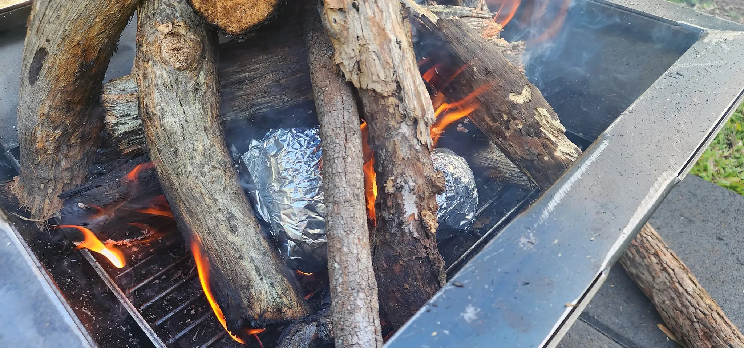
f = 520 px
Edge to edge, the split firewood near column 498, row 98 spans 58 millimetres.
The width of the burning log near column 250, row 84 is 84 millimetres.
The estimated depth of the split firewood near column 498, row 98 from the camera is 438 millimetres.
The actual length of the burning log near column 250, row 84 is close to 374 millimetres.
